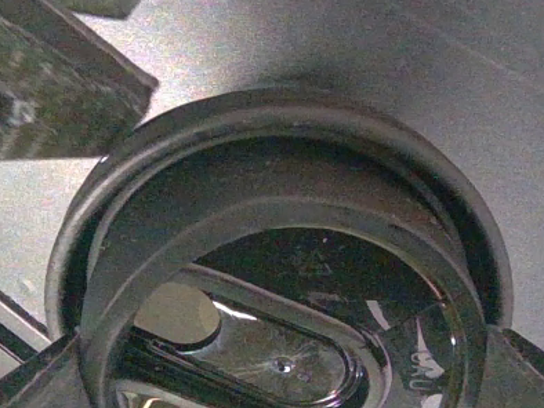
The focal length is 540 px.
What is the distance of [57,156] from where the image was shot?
83 mm

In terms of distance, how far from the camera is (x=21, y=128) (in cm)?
7.6

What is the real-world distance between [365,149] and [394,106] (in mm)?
98

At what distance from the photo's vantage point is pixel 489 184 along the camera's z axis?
0.628 ft

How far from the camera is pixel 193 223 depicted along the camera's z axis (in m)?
0.080

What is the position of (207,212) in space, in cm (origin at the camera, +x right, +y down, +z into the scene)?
(-0.9, 0.1, 8.0)

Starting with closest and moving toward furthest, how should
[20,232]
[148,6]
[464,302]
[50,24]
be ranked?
[50,24]
[464,302]
[148,6]
[20,232]

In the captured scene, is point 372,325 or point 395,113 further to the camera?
point 395,113

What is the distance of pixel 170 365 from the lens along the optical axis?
9.6 centimetres

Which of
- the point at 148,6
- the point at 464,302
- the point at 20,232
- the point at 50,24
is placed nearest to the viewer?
the point at 50,24

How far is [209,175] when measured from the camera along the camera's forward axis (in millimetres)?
86

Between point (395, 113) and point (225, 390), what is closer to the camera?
point (225, 390)

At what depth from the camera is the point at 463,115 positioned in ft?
0.598

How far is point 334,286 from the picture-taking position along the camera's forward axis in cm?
9.1

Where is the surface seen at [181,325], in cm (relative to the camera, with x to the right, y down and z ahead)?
(-1.6, 2.1, 9.5)

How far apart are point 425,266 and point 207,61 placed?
0.394 feet

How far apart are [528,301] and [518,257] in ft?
0.066

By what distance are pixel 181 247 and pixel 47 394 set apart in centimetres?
2.6

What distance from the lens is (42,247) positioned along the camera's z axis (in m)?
0.210

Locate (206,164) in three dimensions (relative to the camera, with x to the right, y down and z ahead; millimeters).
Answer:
(-11, -6, 88)

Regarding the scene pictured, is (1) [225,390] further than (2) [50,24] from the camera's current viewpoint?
Yes

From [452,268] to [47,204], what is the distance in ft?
0.536

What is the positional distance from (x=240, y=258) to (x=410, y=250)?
0.027 metres
